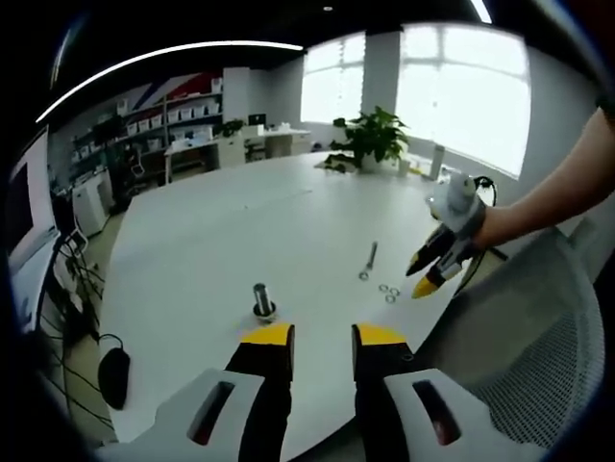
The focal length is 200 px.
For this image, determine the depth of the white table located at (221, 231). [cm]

49.5

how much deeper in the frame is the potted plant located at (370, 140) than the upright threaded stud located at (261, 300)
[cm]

60.8

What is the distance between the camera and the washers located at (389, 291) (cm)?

35.4

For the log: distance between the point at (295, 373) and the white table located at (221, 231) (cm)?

40.5

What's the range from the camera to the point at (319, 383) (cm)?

21.2

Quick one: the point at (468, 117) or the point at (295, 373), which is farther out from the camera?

point at (468, 117)

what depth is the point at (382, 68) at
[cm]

213.4

